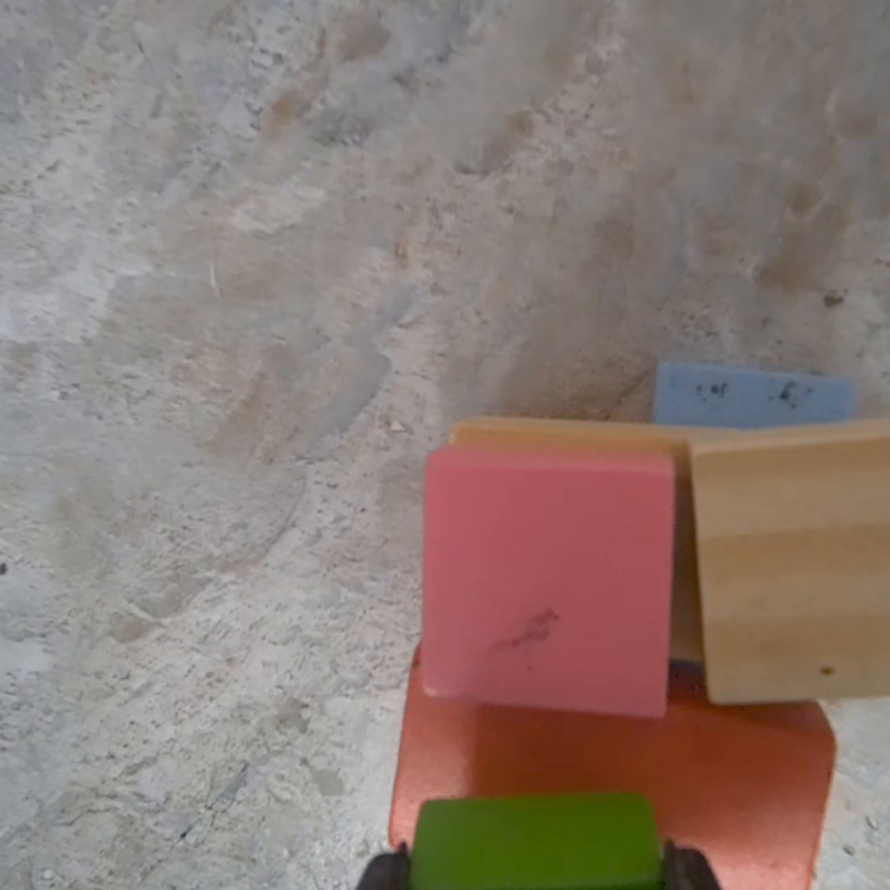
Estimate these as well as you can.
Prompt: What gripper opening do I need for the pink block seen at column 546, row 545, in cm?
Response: 3 cm

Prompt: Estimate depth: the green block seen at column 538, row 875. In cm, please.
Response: 9 cm

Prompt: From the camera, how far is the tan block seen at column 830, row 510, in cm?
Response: 9 cm

